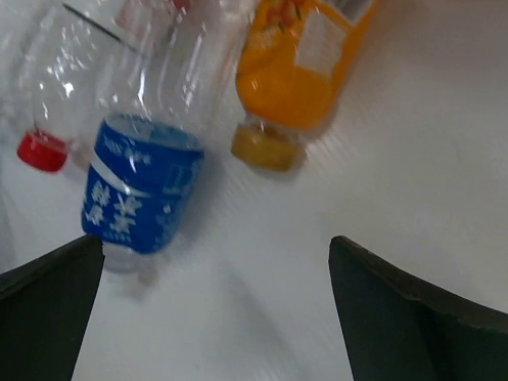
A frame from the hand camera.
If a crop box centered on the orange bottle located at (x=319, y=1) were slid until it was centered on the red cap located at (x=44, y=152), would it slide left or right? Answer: left
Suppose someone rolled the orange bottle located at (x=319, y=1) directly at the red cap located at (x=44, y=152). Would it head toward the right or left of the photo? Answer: left
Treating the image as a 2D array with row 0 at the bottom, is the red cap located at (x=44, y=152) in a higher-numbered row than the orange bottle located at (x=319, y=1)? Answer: no
